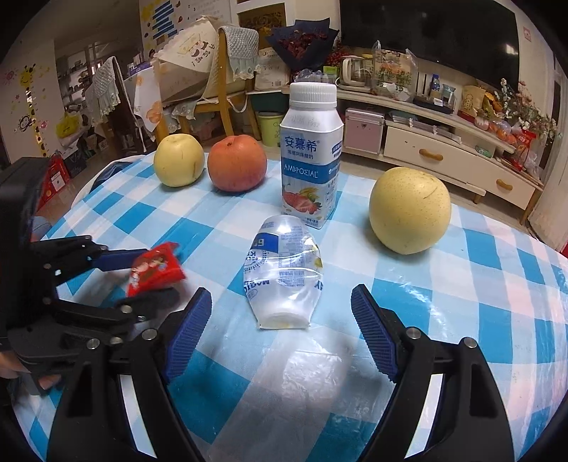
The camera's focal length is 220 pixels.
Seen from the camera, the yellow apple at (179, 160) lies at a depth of 262mm.
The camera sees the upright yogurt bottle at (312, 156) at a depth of 169mm.
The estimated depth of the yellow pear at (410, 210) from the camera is 146mm.
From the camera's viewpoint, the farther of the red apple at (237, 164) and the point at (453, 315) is the red apple at (237, 164).
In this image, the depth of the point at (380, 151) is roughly 1087mm.
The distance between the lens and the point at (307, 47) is 900mm.
